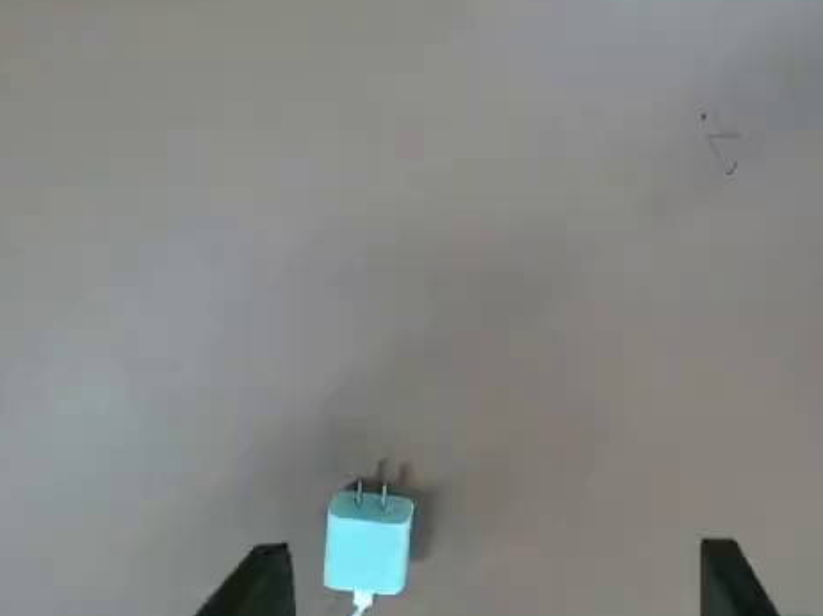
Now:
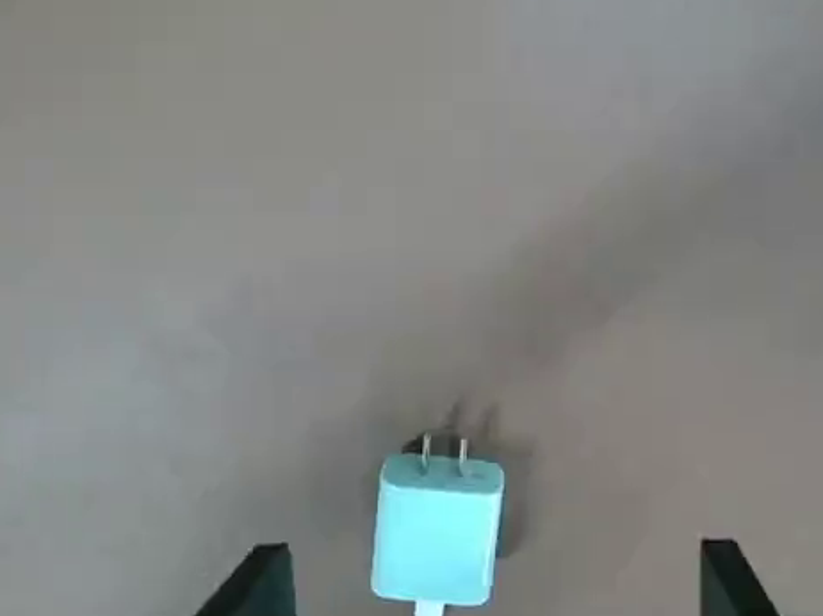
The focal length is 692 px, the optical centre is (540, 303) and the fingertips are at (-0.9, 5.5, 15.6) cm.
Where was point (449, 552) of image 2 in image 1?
[374, 561]
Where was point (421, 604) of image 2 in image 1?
[357, 593]
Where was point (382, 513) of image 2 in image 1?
[329, 535]
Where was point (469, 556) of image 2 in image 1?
[389, 564]
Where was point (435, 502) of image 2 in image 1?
[364, 529]
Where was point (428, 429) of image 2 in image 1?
[361, 477]
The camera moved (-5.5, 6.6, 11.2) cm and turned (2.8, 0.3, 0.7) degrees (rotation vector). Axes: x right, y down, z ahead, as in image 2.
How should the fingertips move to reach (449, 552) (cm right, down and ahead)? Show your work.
In image 1: (374, 561)
Lens distortion: small
With the camera's turn undone = (374, 561) rotated by (-2.8, -0.3, -0.7) degrees = (370, 603)
Disparity in x = 370 - 449 = -79 px
Pixels from centre = 370 - 540 = -170 px
Depth = (focal length * move right - pixels from centre * move ahead) / disparity = (692 * (-5.5) - (-170) * 11.2) / (-79) = (-3806 - (-1904)) / (-79) = -1902 / (-79) = 24.1 cm
Right of the camera = (x - centre x) * depth / focal length = (449 - 540) * 24.1 / 692 = -3.2 cm
Down from the camera = (y - centre y) * depth / focal length = (552 - 303) * 24.1 / 692 = 8.7 cm
Offset = (right, down, depth) - fingertips = (-3.2, 8.7, 24.1) - (-0.9, 5.5, 15.6) = (-2.3, 3.2, 8.5) cm
Between the fingers? no
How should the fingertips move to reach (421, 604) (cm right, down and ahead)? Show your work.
In image 1: (357, 593)
Lens distortion: small
With the camera's turn undone = (357, 593) rotated by (-2.8, -0.3, -0.7) degrees = (353, 636)
Disparity in x = 353 - 421 = -68 px
Pixels from centre = 353 - 540 = -187 px
Depth = (focal length * move right - pixels from centre * move ahead) / disparity = (692 * (-5.5) - (-187) * 11.2) / (-68) = (-3806 - (-2094.4)) / (-68) = -1711.6 / (-68) = 25.2 cm
Right of the camera = (x - centre x) * depth / focal length = (421 - 540) * 25.2 / 692 = -4.3 cm
Down from the camera = (y - centre y) * depth / focal length = (604 - 303) * 25.2 / 692 = 11.0 cm
Offset = (right, down, depth) - fingertips = (-4.3, 11.0, 25.2) - (-0.9, 5.5, 15.6) = (-3.4, 5.5, 9.6) cm
Between the fingers? no
